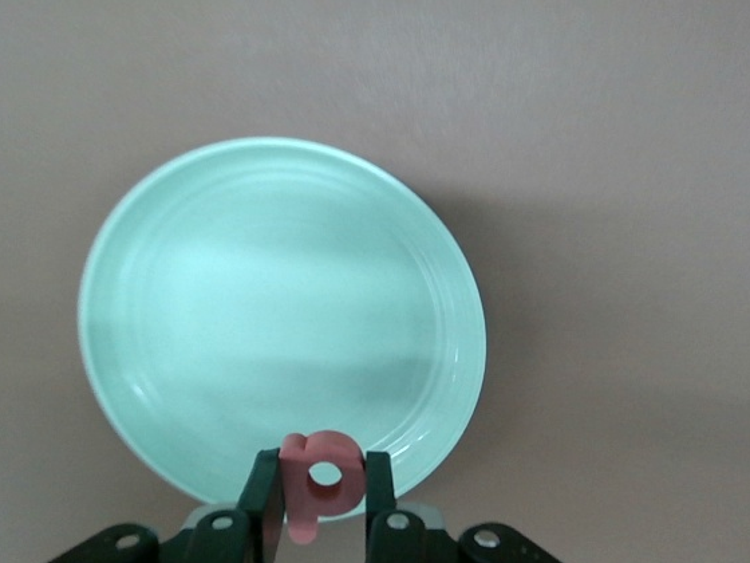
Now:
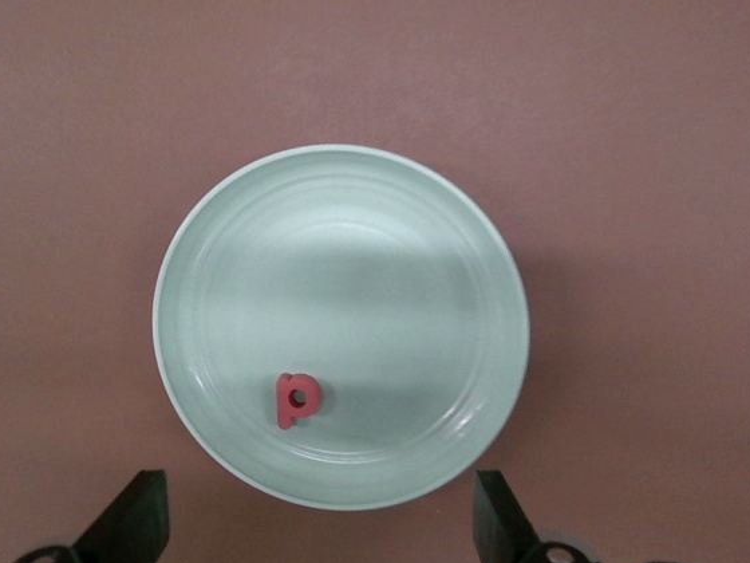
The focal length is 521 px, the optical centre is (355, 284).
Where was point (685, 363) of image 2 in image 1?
[650, 385]
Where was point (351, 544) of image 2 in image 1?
[297, 547]
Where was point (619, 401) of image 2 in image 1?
[579, 419]
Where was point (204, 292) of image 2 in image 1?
[140, 290]
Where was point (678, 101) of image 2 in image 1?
[669, 104]
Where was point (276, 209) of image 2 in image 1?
[219, 203]
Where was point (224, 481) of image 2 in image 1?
[166, 480]
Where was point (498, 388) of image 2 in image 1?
[452, 405]
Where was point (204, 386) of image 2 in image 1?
[141, 388]
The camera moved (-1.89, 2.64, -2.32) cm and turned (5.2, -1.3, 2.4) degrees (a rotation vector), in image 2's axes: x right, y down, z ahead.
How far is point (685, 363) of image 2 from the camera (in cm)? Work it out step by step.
In image 1: (650, 385)
Lens distortion: small
Corrected for the turn = (650, 385) rotated by (-5.2, 1.3, -2.4) degrees = (677, 424)
Parallax in y = 424 - 363 = 61 px
Pixels from centre = 424 - 284 = 140 px
Depth = (focal length * move down - pixels from centre * move ahead) / parallax = (521 * 2.64 - 140 * (-2.32)) / 61 = (1375.44 - (-324.8)) / 61 = 1700.24 / 61 = 27.9 cm
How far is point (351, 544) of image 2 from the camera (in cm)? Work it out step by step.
In image 1: (297, 547)
Lens distortion: small
Corrected for the turn = (297, 547) rotated by (-5.2, 1.3, -2.4) degrees = (319, 611)
Parallax in y = 611 - 544 = 67 px
Pixels from centre = 611 - 284 = 327 px
Depth = (focal length * move down - pixels from centre * move ahead) / parallax = (521 * 2.64 - 327 * (-2.32)) / 67 = (1375.44 - (-758.64)) / 67 = 2134.08 / 67 = 31.9 cm
